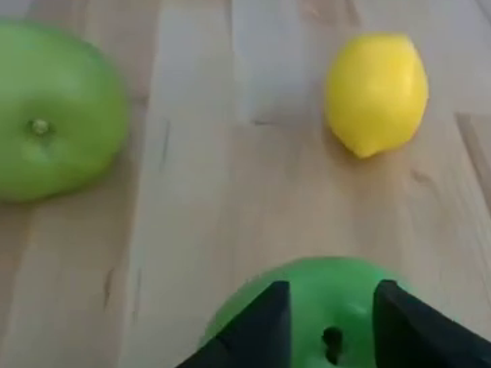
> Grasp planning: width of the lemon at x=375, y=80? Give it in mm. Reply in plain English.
The true width of the lemon at x=375, y=80 is 50 mm.
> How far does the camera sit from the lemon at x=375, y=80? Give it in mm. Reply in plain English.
Relative to the camera, the lemon at x=375, y=80 sits at a depth of 204 mm.
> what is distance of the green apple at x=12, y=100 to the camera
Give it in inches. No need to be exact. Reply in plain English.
The distance from the camera to the green apple at x=12, y=100 is 6 in.
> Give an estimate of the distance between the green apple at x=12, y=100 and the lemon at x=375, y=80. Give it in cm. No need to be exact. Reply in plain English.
The straight-line distance between the green apple at x=12, y=100 and the lemon at x=375, y=80 is 15 cm.
